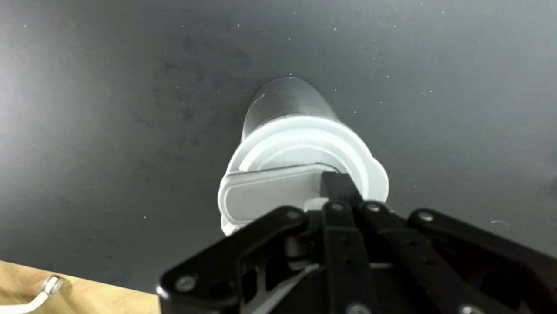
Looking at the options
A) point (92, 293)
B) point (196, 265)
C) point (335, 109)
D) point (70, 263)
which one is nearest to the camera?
point (196, 265)

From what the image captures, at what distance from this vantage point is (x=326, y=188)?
0.15m

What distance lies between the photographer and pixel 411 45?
1.252ft

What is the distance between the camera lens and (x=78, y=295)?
54.57 inches

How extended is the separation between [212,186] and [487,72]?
1.236 feet

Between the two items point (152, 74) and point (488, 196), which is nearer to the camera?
point (152, 74)

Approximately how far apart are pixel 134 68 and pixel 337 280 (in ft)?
1.27

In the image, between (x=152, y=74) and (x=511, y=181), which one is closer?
(x=152, y=74)

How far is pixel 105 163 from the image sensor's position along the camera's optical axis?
1.389ft

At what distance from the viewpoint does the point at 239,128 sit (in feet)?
1.35

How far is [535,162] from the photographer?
429 mm

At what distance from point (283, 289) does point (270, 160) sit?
78 mm

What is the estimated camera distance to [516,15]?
14.66 inches

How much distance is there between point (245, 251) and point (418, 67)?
0.37m

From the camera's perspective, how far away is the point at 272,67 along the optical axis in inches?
15.26

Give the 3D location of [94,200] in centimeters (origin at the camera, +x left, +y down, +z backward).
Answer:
(25.5, 5.7, -43.9)

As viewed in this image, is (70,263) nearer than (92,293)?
Yes

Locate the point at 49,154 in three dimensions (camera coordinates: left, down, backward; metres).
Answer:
(0.301, -0.006, -0.419)

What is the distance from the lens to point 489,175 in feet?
1.42

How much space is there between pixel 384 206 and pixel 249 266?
6.3cm

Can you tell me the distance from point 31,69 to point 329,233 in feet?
1.46

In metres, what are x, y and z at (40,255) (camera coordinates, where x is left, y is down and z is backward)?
(0.349, 0.142, -0.466)

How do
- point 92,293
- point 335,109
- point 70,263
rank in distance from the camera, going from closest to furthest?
point 335,109 → point 70,263 → point 92,293
